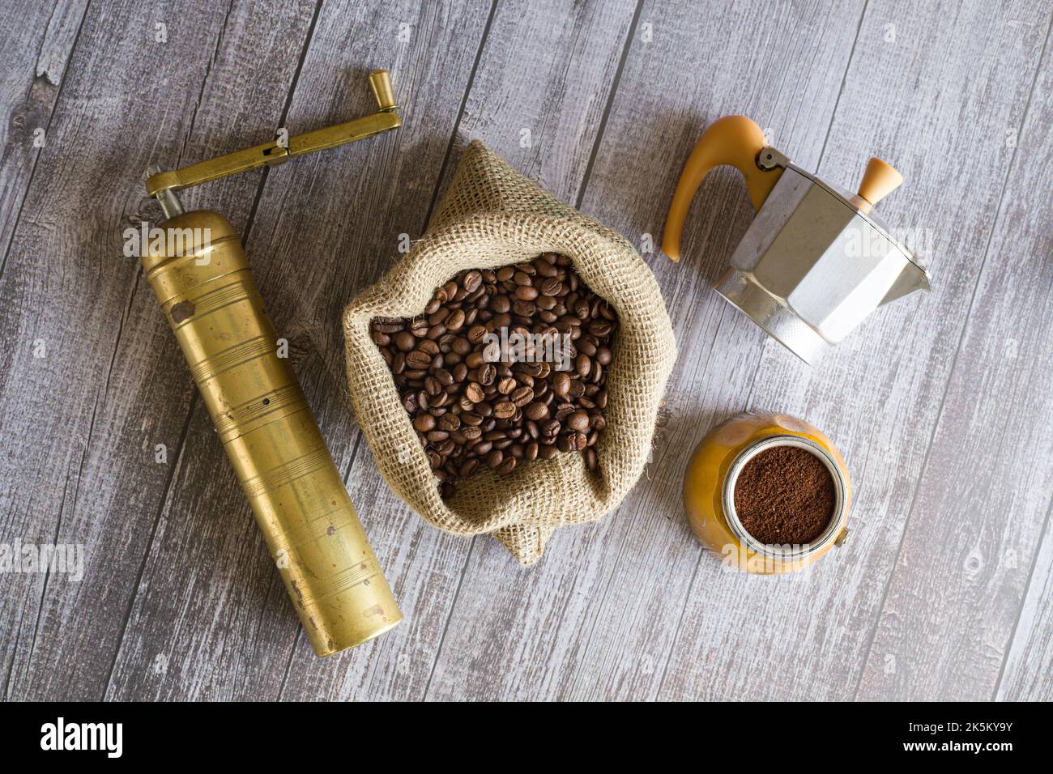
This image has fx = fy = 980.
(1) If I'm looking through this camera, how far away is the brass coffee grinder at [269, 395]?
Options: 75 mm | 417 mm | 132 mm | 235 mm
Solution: 417 mm
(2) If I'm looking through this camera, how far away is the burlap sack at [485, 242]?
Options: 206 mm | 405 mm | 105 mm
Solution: 405 mm
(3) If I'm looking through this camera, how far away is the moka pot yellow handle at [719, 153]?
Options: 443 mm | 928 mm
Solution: 443 mm
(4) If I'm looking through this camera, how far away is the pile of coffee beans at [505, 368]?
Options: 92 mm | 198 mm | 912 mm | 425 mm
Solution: 425 mm
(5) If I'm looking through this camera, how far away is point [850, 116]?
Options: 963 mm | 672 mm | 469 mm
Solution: 469 mm
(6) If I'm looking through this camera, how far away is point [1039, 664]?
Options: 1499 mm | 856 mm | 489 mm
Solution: 489 mm
